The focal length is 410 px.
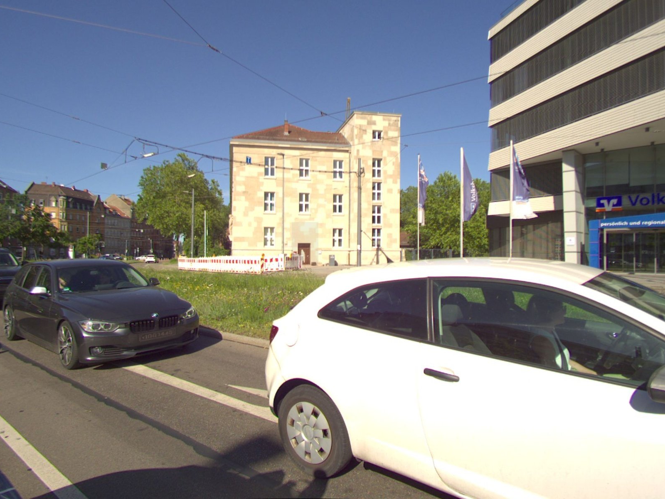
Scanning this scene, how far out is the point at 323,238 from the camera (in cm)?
4312

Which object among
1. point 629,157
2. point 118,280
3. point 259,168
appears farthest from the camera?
point 259,168

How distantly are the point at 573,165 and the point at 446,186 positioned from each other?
38.8m

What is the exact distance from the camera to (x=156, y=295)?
236 inches

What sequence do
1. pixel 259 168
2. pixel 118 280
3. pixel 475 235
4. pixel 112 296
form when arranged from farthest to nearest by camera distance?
pixel 475 235 → pixel 259 168 → pixel 118 280 → pixel 112 296

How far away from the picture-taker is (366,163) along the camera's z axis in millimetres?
42832

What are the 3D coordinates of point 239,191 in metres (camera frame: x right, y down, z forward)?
(-9.39, -5.65, 41.07)

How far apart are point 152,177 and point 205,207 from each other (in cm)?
916

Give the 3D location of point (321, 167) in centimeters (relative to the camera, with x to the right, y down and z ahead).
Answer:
(-128, -831, 4320)

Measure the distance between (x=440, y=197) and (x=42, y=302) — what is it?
6764 centimetres

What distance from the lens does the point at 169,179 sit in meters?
62.2

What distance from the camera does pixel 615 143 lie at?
2811cm

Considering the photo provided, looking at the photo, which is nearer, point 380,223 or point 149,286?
point 149,286

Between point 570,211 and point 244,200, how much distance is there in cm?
2768

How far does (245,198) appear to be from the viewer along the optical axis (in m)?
41.2

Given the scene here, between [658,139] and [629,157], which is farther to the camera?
[629,157]

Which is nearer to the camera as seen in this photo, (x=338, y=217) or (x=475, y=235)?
(x=338, y=217)

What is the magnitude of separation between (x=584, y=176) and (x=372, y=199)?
1832 cm

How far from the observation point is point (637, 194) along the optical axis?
28.9 metres

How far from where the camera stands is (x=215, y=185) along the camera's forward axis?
68054mm

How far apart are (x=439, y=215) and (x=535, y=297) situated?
6770cm

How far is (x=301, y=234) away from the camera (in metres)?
42.9

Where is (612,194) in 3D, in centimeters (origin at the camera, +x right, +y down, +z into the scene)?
(1903, -363, 2985)
